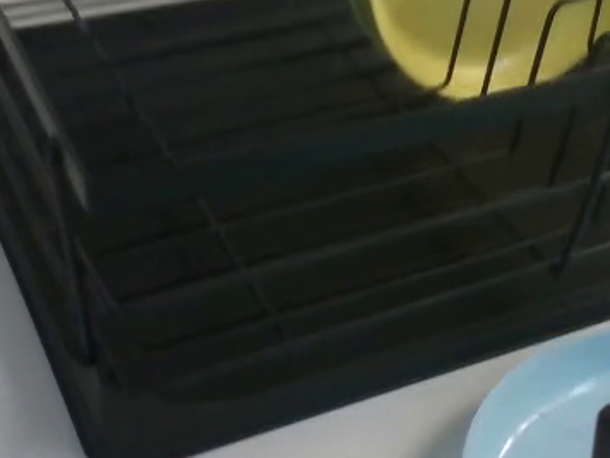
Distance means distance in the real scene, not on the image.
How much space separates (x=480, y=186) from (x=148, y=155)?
169mm

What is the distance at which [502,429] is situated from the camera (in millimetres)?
404

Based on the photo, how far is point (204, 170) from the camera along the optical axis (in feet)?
1.057

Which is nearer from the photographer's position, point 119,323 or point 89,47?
point 119,323

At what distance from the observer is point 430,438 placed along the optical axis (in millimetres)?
405

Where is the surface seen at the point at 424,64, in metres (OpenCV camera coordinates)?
(0.057, -0.079, 0.504)

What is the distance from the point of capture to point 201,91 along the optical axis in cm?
58.2

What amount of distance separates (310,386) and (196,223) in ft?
0.381

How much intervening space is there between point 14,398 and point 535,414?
0.691ft

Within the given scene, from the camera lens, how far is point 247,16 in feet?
2.137

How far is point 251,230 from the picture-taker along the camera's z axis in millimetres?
486

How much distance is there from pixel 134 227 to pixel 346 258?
0.101m

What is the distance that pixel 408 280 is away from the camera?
0.456m

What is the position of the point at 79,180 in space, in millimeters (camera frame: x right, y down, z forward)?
(-68, -15, 313)

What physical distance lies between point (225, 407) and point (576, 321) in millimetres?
163

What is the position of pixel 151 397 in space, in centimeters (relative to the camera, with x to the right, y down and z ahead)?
(-5.7, 6.3, 38.4)

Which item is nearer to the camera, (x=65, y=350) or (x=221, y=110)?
(x=65, y=350)

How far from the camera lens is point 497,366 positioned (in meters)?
0.436

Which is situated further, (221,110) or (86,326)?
(221,110)

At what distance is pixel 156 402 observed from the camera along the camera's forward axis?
0.383 m

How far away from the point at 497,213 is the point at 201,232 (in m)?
0.141
